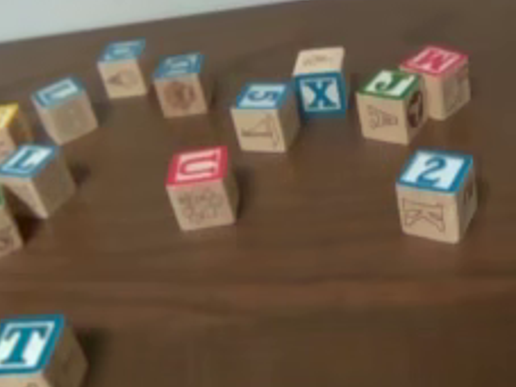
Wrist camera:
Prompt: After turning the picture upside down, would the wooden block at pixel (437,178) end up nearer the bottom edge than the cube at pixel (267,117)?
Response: No.

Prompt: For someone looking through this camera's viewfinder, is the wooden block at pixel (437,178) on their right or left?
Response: Right.

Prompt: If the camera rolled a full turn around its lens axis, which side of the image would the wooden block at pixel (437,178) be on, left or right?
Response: Right.

